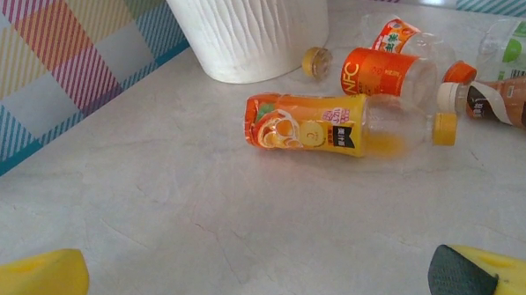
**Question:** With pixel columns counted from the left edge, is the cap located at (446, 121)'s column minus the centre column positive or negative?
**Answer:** Positive

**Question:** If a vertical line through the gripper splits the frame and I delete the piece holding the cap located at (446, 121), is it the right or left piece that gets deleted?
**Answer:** Right

